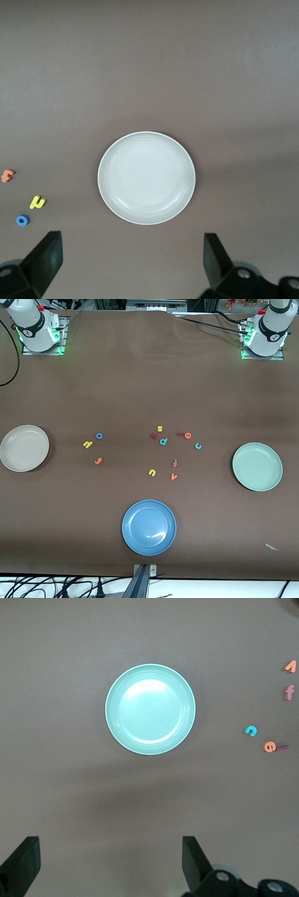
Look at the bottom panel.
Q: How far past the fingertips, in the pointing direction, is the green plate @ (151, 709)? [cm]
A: 39.3
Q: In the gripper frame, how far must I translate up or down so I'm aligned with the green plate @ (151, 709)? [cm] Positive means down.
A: -12.1
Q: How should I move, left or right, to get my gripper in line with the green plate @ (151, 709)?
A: right
